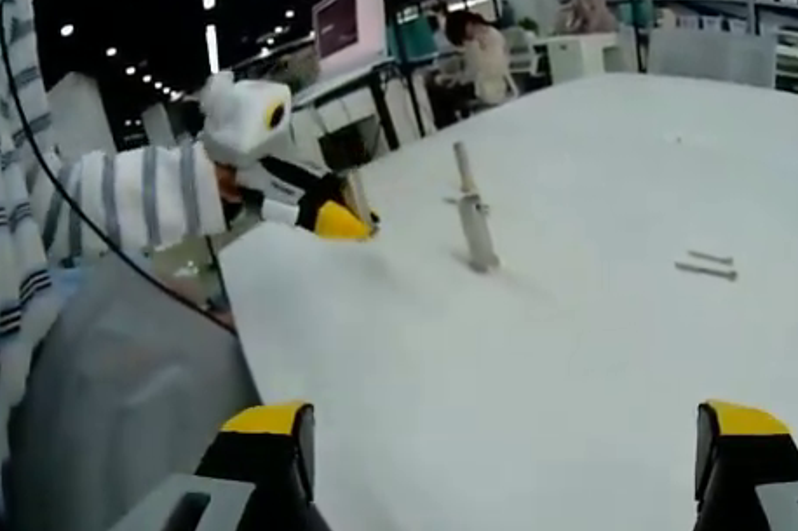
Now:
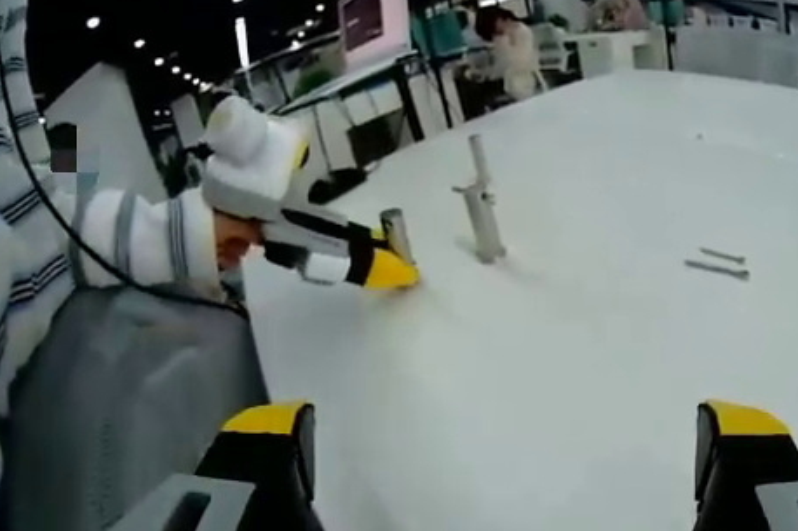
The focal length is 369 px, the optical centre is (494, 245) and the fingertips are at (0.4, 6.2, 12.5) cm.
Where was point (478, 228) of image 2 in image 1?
[471, 239]
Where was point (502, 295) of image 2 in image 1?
[494, 301]
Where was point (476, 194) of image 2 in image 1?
[470, 205]
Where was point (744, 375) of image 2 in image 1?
[737, 373]
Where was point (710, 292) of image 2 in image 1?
[698, 294]
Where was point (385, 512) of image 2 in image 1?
[383, 509]
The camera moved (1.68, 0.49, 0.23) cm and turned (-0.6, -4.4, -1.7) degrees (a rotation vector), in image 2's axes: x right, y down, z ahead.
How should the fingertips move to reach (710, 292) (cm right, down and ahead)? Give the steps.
Same point in image 1: (698, 294)
Lens distortion: large, but it has little effect on this depth
With the camera's turn undone = (698, 294) rotated by (0.6, 4.4, 1.7) degrees = (735, 299)
Disparity in x = 735 - 710 = 25 px
Pixels from centre = 735 - 494 = 241 px
Depth = (focal length * move right - pixels from centre * move ahead) / disparity = (369 * 1.68 - 241 * 0.23) / 25 = (619.92 - 55.43) / 25 = 564.49 / 25 = 22.6 cm
Right of the camera: about 15.2 cm
Down from the camera: about 3.3 cm
Offset = (right, down, depth) - fingertips = (15.2, 3.3, 22.6) - (0.4, 6.2, 12.5) = (14.8, -2.9, 10.1) cm
Is that point where the fingertips would close? no
